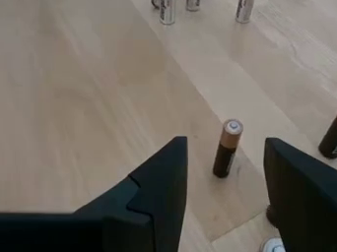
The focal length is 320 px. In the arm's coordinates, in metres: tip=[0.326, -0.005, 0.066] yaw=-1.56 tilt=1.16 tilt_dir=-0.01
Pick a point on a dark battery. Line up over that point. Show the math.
Dark battery: pixel (226, 148)
Where the gripper would land: (214, 236)
Offset right in the image ≈ 0.005 m
Offset up in the image ≈ 0.033 m
Image right, in the arm's axes = (cos(yaw), sin(yaw)) = (cos(-1.56), sin(-1.56)) = (0.011, -1.000)
Image up, in the arm's axes = (-sin(yaw), cos(yaw)) = (1.000, 0.011)
Move = offset right × image right + offset up × image up = 0.005 × (0.011, -1.000) + 0.033 × (1.000, 0.011) = (0.033, -0.005) m
New position = tip + move = (0.326, -0.005) + (0.033, -0.005) = (0.359, -0.010) m
Length of the move = √(0.033² + (-0.005)²) = 0.033 m
Lined up before moving (within 0.02 m)? 0.033 ≥ 0.02, so no
